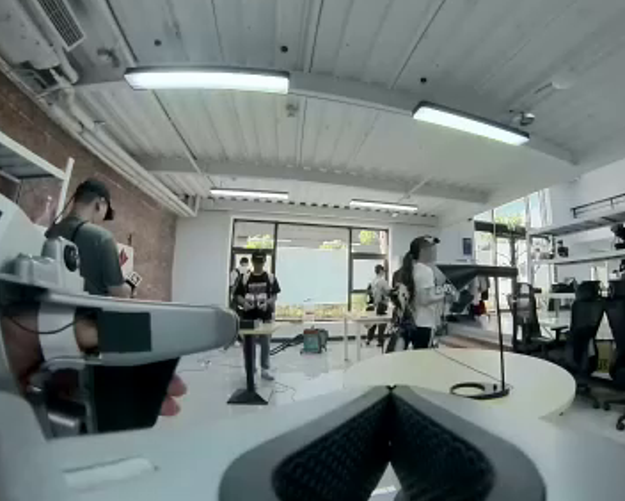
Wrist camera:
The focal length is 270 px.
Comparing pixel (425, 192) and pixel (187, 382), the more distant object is pixel (425, 192).
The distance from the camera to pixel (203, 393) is 7.7 ft.
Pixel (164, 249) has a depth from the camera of 14.5 ft.
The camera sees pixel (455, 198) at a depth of 11.3 ft.
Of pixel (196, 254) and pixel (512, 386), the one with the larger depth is pixel (196, 254).
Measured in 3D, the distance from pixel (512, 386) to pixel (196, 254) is 15.8 ft.
